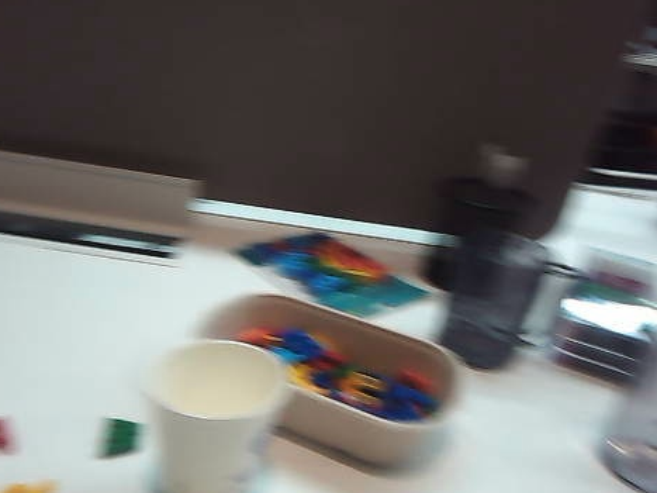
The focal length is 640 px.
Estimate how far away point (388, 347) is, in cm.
47.6
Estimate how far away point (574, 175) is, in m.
0.708
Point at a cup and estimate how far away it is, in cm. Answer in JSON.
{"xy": [220, 393], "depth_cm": 37.6}
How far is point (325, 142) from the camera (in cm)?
71.3
